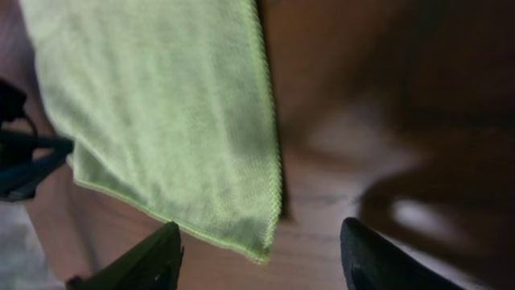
Is the green cloth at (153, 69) leftwards compared to the claw? Yes or no?
Yes.

In the eye-in-hand camera, how far vertically is the green cloth from the gripper's approach line? In inches, please.
up by 1.8

what's the forward distance to the green cloth from the fingertips along the gripper's axis
In inches, please. Number only.
3.6

